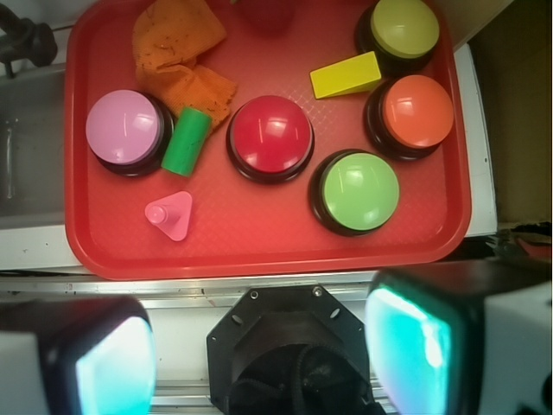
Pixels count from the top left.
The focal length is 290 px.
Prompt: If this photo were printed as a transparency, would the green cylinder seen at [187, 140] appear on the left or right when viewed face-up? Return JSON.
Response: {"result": "left"}

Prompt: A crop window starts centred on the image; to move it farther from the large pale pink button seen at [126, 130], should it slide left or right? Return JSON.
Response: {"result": "right"}

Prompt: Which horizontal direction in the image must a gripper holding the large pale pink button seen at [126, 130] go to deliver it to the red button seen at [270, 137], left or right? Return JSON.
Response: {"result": "right"}

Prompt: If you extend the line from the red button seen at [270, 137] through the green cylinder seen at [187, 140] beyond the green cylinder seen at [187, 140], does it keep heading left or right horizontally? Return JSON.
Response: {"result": "left"}

